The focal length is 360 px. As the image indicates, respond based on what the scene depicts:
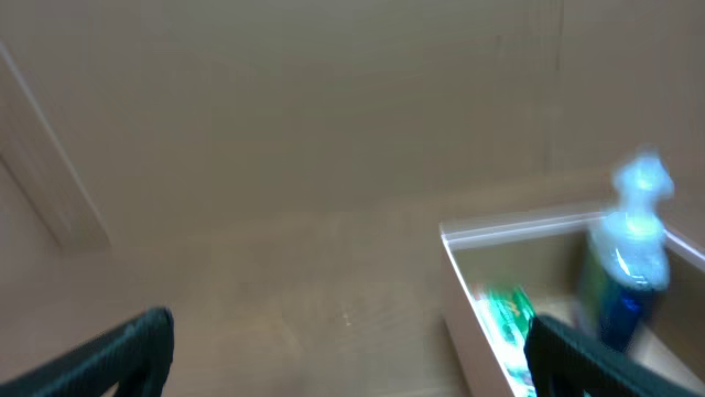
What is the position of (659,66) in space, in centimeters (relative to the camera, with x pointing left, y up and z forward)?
(-50.1, 21.8, 58.2)

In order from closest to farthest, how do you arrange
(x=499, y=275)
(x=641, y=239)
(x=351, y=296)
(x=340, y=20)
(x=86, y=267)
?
(x=641, y=239) → (x=499, y=275) → (x=351, y=296) → (x=340, y=20) → (x=86, y=267)

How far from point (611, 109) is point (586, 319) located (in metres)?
0.45

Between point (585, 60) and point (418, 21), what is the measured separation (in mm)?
284

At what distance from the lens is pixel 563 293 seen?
385 mm

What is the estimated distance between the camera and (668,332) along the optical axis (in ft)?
1.04

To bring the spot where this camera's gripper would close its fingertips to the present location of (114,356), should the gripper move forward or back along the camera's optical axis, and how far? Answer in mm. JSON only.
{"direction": "back", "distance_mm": 24}

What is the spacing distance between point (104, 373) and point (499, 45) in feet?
2.01

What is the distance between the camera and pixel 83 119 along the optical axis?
0.54 metres

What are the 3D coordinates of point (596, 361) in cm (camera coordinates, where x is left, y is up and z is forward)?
(-4.7, -3.1, 6.9)

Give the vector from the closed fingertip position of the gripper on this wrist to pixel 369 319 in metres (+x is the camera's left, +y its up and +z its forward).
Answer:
(-0.018, -0.100, 0.307)

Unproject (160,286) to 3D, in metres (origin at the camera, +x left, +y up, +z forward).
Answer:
(0.281, -0.125, 0.514)

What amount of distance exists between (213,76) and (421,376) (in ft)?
1.59

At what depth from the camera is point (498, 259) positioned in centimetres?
35.8

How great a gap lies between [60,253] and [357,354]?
61.4 cm

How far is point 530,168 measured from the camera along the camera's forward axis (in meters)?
0.65

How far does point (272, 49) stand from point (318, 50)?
67mm

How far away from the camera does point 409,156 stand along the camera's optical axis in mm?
616

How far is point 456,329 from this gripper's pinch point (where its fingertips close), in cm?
27.2

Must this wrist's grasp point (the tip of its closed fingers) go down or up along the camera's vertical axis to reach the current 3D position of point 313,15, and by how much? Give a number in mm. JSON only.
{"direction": "up", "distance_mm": 294}

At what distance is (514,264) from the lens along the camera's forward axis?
362 millimetres

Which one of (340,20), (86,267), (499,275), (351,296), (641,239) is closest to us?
(641,239)

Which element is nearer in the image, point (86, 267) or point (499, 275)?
point (499, 275)

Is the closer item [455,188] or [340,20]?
[340,20]

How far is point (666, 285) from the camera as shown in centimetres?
30.6

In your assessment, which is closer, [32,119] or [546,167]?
[32,119]

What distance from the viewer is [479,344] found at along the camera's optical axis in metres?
0.26
